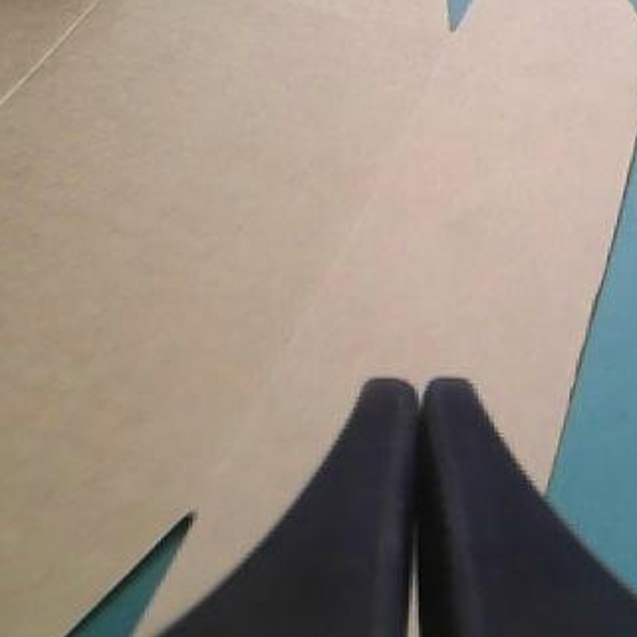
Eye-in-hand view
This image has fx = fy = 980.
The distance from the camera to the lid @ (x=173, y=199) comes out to 16 inches.
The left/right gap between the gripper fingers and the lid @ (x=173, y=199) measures 4 inches left.
